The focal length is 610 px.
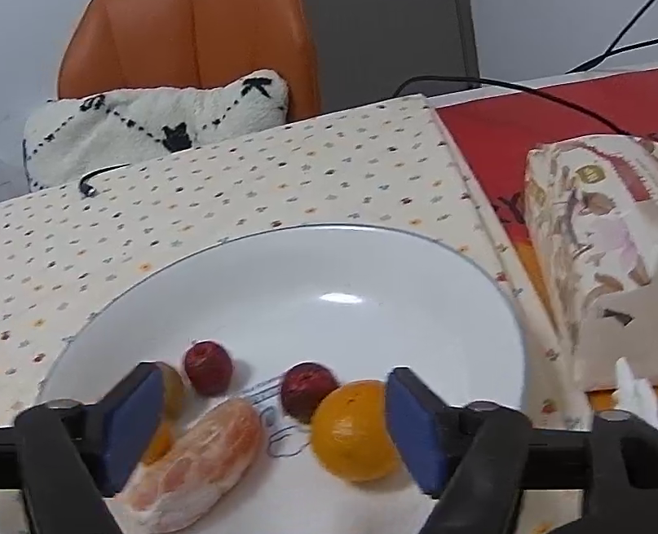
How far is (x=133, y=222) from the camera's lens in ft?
1.501

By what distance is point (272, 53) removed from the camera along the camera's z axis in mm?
839

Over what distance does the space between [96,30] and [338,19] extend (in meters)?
0.890

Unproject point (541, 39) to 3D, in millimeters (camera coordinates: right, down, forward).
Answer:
(496, -509, 1268)

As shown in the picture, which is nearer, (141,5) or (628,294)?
(628,294)

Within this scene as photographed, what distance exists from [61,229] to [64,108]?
51.2 centimetres

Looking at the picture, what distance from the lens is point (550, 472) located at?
87 millimetres

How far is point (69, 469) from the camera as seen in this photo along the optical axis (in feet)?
0.238

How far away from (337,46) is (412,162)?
1364 millimetres

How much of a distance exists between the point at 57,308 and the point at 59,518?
34.3 cm

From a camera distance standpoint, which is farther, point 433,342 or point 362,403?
point 433,342

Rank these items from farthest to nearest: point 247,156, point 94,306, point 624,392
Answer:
point 247,156
point 94,306
point 624,392

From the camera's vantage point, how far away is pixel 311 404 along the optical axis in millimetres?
246

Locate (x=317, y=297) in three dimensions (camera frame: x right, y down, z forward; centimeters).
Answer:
(-0.6, 1.6, 30.9)

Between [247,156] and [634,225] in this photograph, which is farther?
[247,156]

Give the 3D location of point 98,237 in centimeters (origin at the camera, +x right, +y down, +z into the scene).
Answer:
(-17.8, -2.2, 44.8)

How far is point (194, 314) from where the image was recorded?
0.309 metres

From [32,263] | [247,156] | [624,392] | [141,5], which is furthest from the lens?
[141,5]

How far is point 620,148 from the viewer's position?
280mm

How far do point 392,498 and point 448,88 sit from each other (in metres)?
1.741

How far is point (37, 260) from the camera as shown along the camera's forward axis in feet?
1.437

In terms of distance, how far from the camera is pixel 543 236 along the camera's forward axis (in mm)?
302

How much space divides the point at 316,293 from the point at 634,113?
1.073ft
